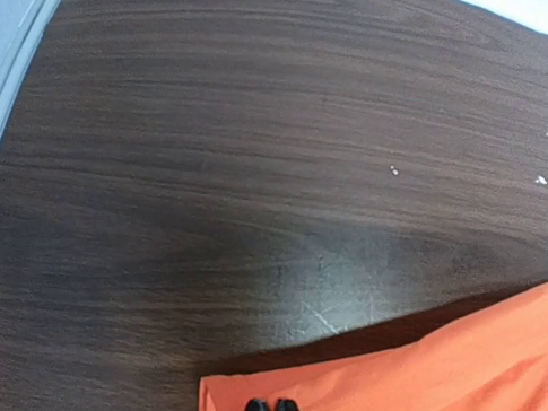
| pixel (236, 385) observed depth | 16.2 cm. |
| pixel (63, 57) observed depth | 20.8 cm. |
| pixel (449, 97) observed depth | 24.0 cm. |
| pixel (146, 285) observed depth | 17.3 cm. |
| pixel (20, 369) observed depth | 14.8 cm. |
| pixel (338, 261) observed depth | 19.0 cm. |
